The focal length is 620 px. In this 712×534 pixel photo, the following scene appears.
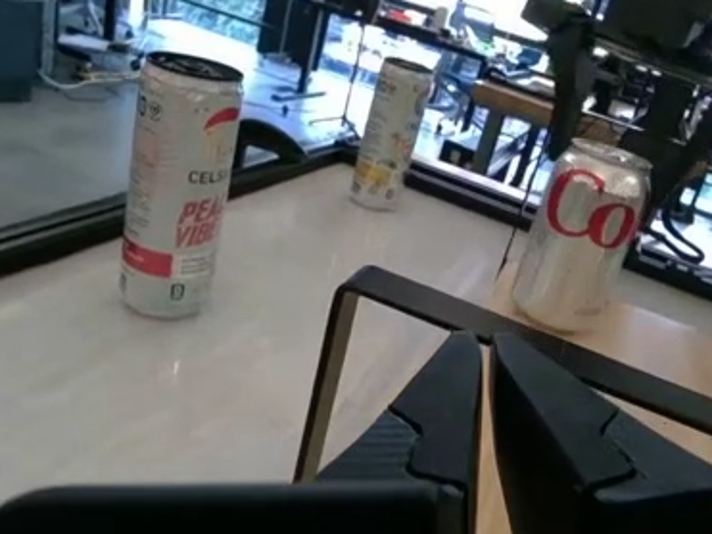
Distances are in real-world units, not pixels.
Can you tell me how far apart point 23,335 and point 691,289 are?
69.0cm

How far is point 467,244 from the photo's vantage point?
27.12 inches

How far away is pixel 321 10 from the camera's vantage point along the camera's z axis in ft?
10.058

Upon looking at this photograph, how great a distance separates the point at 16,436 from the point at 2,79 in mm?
2847

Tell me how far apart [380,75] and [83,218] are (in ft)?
1.047

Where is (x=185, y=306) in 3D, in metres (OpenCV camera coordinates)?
(-0.112, 0.026, 0.429)

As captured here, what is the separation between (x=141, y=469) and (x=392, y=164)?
43.3cm

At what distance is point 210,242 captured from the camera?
1.370 ft

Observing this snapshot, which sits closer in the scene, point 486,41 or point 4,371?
point 4,371

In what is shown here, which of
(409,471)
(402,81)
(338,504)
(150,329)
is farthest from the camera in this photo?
(402,81)

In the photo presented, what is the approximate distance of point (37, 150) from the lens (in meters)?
2.419

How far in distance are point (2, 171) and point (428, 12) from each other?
1.843 m

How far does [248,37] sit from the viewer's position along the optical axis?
3.503 metres

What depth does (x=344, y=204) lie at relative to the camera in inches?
28.28

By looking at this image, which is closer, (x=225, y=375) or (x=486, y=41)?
(x=225, y=375)

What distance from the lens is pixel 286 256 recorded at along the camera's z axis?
0.563 metres

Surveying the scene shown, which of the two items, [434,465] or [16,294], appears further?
[16,294]

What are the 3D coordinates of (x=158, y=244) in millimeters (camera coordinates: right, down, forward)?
(-120, -14, 398)

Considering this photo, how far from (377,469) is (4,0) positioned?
3089 mm

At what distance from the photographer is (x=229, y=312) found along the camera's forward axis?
46.4 centimetres

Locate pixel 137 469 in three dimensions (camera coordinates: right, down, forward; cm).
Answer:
(-10.7, 10.0, 32.3)

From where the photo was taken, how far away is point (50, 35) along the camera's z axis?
2.978 meters

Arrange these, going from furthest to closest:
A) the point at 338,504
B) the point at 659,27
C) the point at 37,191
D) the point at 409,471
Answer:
the point at 37,191
the point at 659,27
the point at 409,471
the point at 338,504
